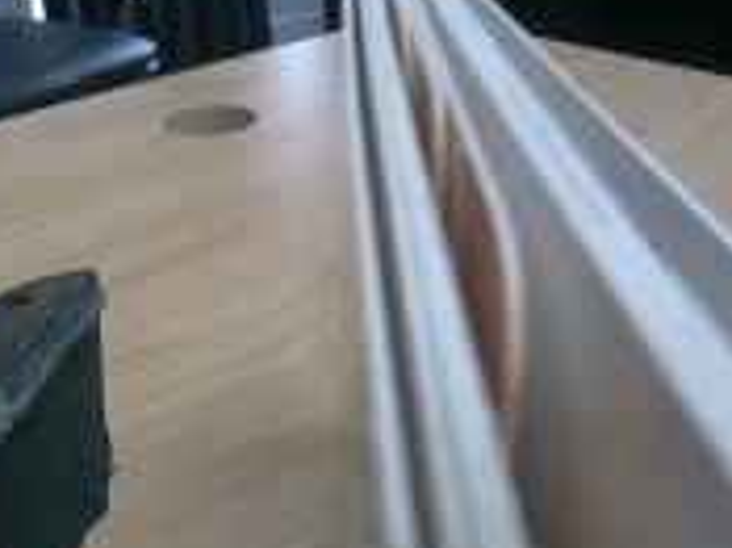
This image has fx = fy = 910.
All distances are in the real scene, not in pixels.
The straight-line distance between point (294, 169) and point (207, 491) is 21.6 cm.
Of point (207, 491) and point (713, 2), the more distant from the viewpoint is point (713, 2).
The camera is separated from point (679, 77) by 53.0 cm.
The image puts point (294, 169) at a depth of 41.8 cm.
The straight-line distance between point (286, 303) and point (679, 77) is 32.1 cm.
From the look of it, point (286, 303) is 31.2 cm from the camera.
